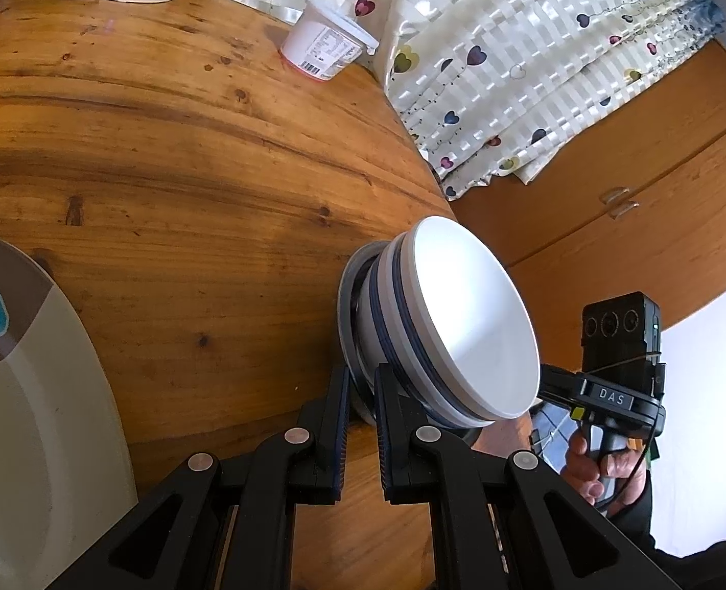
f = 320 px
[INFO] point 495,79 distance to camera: 27in
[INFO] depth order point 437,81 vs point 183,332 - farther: Point 437,81
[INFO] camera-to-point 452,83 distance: 28in
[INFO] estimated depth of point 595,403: 6in
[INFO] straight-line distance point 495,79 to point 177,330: 38in
